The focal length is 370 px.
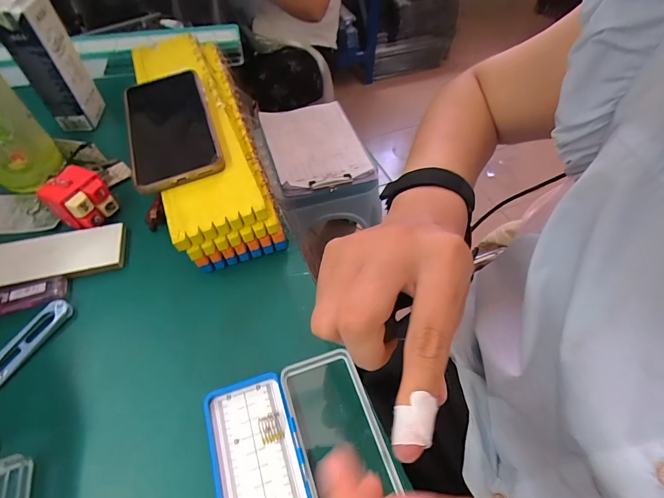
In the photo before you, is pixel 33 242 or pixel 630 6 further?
pixel 33 242

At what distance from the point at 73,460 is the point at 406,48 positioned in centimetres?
178.6

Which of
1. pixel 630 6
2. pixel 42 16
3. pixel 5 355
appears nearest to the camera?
pixel 630 6

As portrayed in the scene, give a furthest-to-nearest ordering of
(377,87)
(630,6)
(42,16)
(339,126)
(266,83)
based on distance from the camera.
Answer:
1. (377,87)
2. (266,83)
3. (339,126)
4. (42,16)
5. (630,6)

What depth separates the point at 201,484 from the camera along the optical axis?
0.805 ft

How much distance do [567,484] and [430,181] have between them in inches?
9.10

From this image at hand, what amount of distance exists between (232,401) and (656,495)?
24.1 cm

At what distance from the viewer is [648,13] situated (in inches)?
7.48

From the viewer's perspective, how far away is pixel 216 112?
37.9cm

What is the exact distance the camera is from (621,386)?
18.9 cm

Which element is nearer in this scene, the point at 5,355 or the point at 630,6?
the point at 630,6

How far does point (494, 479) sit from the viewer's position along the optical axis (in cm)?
29.1

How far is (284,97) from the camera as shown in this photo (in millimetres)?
1055

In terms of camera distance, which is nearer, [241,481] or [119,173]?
[241,481]

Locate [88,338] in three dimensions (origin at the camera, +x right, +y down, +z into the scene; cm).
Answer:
(-19.8, 7.3, 29.9)

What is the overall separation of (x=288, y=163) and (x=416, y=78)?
3.945 feet

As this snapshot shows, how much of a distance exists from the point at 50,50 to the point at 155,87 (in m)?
0.110

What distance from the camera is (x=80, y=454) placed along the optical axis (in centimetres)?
24.7

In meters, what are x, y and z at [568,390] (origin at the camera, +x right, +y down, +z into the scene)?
(0.138, 0.082, 0.209)

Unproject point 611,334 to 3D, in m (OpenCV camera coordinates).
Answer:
(0.154, 0.047, 0.199)

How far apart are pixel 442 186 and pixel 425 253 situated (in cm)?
11.2

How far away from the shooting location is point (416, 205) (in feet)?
0.855

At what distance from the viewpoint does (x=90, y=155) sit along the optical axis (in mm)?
403
